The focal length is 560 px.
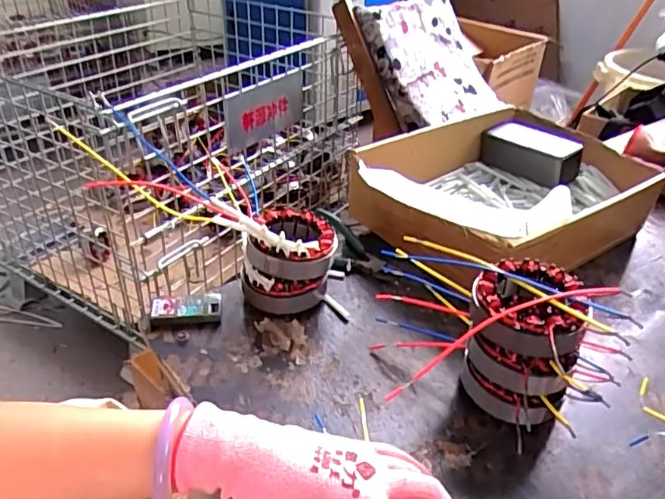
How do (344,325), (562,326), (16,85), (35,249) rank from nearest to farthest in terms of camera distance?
(562,326), (344,325), (16,85), (35,249)

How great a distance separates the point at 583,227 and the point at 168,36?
155.5cm

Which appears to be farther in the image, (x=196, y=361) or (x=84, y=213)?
(x=84, y=213)

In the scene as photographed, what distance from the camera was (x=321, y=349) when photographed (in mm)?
524

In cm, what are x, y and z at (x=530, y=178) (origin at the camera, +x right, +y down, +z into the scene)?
(26.9, -9.7, 75.5)

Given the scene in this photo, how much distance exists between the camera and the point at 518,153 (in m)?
0.766

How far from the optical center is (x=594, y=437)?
1.519 ft

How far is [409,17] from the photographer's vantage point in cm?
131.1

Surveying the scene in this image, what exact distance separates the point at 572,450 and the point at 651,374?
13.3cm

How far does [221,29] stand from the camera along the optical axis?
5.667ft

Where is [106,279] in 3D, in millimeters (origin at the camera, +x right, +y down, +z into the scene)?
(-461, 61, 1140)

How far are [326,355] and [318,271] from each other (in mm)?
79

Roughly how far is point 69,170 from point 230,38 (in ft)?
2.583

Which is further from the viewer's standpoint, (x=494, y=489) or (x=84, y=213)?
(x=84, y=213)

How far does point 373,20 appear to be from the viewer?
48.71 inches

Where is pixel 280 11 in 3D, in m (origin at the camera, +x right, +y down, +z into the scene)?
(-0.141, -0.646, 1.516)

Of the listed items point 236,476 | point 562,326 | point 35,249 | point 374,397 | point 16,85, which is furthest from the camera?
point 35,249

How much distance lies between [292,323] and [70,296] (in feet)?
2.881

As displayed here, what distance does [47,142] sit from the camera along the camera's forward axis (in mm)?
1126

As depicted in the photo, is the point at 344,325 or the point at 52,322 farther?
the point at 52,322

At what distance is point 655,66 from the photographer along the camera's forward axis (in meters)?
1.244

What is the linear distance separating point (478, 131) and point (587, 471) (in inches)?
18.52

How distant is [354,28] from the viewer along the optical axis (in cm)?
129.9
